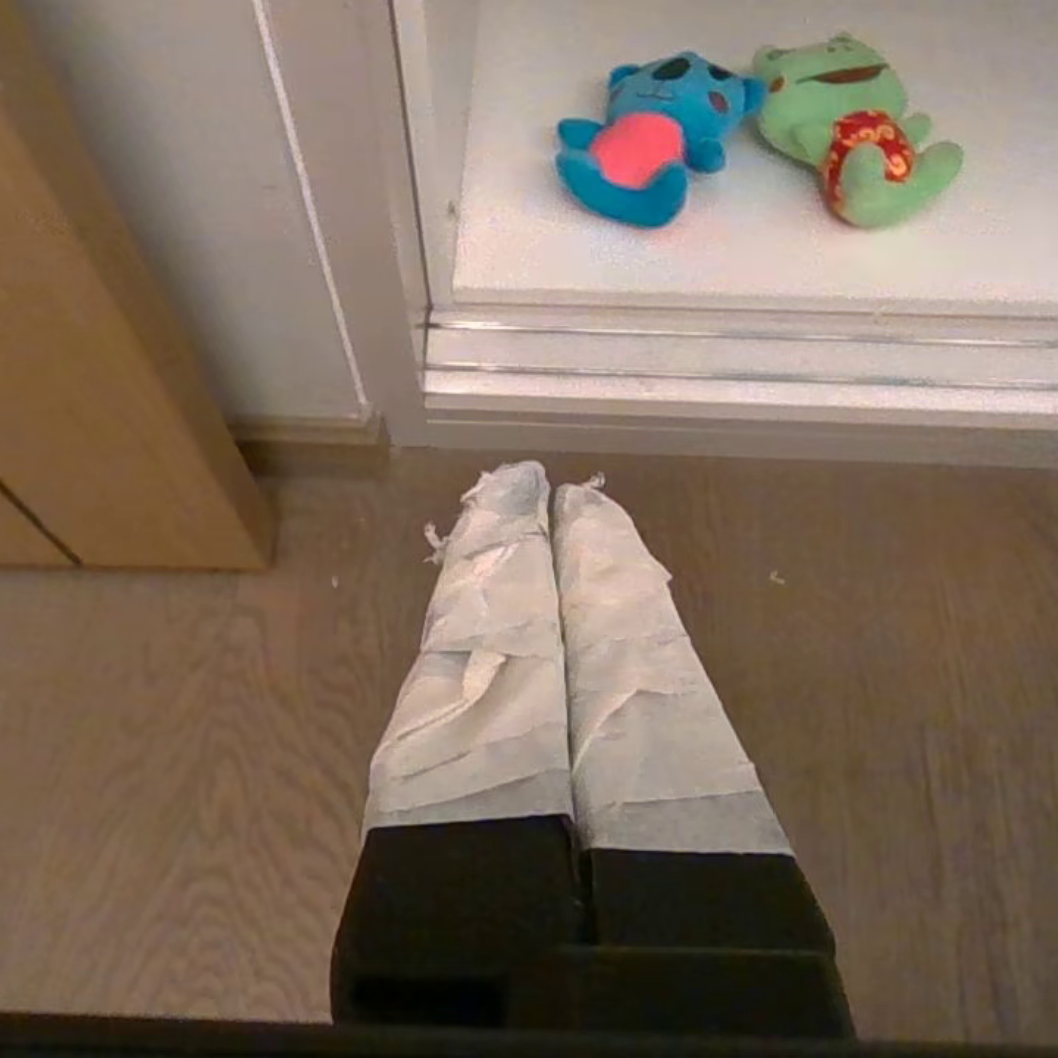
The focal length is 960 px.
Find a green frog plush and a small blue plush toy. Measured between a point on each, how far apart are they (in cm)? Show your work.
Green frog plush: at (836, 122), depth ≈ 79.6 cm
Small blue plush toy: at (679, 100), depth ≈ 79.5 cm
Gap in the image plane ≈ 13.4 cm
Depth gap = 79.6 − 79.5 = 0.1 cm
Straight-line distance = √(gap in the image plane² + depth gap²) = √(13.4² + 0.1²) = 13.4 cm
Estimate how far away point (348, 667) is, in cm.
78.1
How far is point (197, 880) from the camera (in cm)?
71.6
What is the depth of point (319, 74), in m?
0.500
